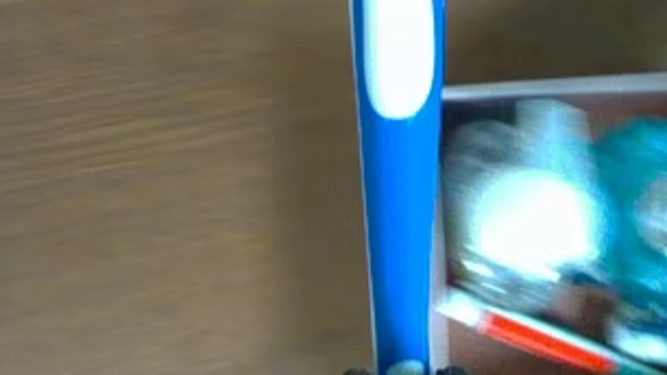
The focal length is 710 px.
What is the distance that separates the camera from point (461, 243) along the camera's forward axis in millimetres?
300

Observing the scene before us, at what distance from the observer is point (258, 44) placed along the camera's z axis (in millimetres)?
410

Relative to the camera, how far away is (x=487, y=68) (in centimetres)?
40.5

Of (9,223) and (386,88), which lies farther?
(9,223)

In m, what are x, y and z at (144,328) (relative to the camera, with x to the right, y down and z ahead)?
(-0.102, 0.076, 0.405)

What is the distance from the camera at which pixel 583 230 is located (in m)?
0.249

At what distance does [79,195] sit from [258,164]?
99 mm

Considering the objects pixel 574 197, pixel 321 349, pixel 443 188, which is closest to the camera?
pixel 574 197

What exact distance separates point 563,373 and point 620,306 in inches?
1.97

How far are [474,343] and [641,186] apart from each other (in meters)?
0.166

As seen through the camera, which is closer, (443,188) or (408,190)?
(408,190)

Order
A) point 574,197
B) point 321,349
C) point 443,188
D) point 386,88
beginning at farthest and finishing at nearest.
point 321,349, point 443,188, point 574,197, point 386,88

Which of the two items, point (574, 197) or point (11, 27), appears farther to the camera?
point (11, 27)

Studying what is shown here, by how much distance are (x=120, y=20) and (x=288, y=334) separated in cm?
20.1

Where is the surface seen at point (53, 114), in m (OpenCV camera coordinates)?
(-0.154, -0.041, 0.411)

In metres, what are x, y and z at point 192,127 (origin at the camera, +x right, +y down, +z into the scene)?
(-0.078, -0.034, 0.409)

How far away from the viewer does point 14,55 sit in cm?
41.3

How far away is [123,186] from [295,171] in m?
0.095

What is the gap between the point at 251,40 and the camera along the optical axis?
410 mm

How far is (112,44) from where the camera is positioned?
0.412 m

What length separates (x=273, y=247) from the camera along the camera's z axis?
40.5 centimetres

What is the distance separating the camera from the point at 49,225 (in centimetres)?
40.8

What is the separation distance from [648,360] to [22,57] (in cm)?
38.5
